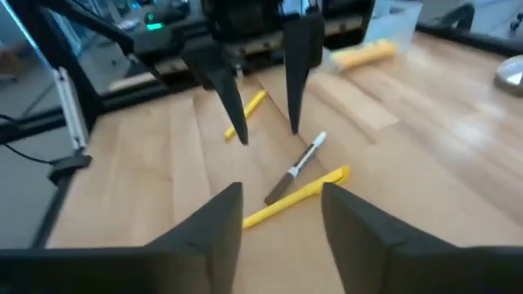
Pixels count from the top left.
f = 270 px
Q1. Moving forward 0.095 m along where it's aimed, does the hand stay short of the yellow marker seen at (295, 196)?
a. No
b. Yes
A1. b. Yes

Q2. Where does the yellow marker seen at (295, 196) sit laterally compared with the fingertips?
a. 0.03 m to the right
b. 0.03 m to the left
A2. a. 0.03 m to the right

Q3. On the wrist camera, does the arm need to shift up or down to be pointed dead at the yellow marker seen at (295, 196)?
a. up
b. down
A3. b. down

